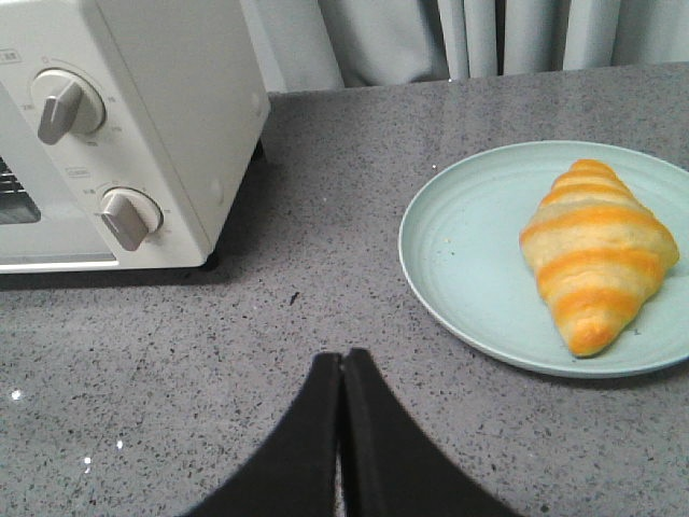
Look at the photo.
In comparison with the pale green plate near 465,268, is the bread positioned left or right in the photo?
right
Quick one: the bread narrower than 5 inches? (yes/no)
yes
